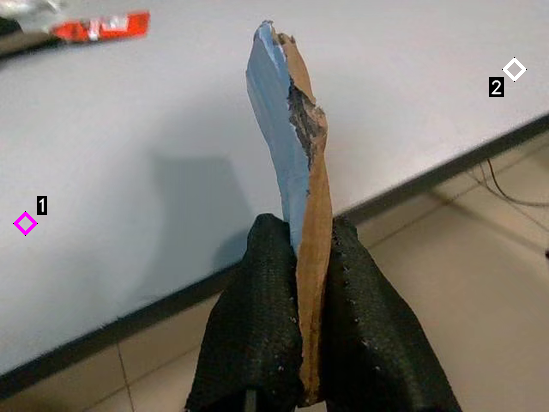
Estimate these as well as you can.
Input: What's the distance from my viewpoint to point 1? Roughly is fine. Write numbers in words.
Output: One hundred fifty-eight millimetres
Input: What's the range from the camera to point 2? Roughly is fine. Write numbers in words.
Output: One hundred eighty-one millimetres
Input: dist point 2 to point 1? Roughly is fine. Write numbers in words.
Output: Two hundred fifty-four millimetres
